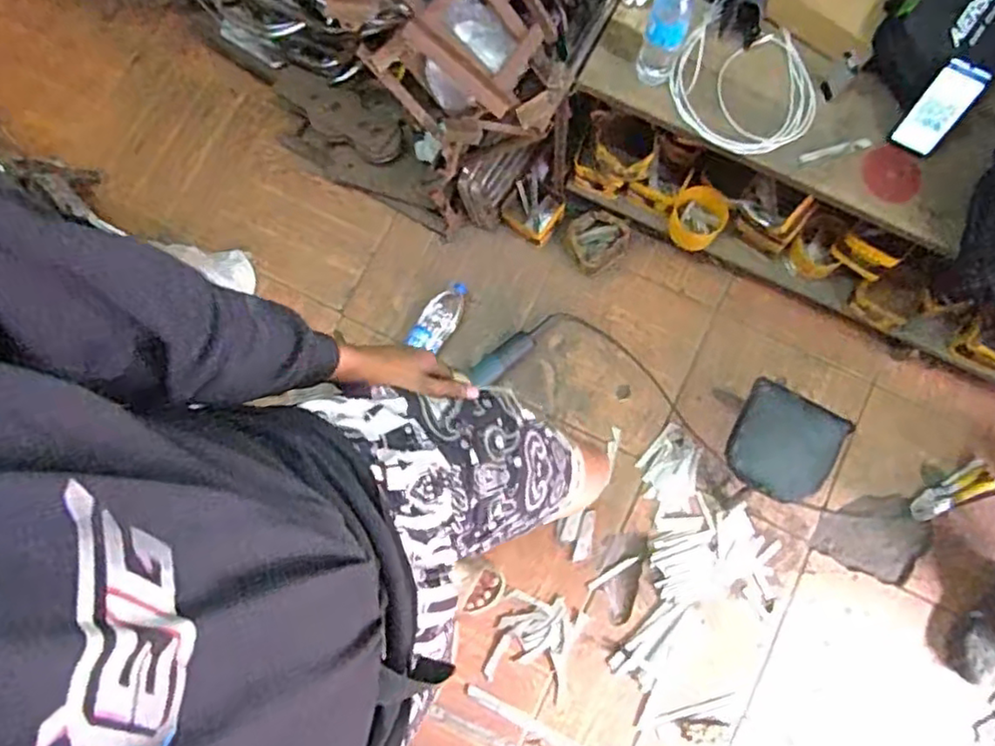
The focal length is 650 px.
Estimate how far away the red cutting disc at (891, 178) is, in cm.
111.7
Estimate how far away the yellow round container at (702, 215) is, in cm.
144.4
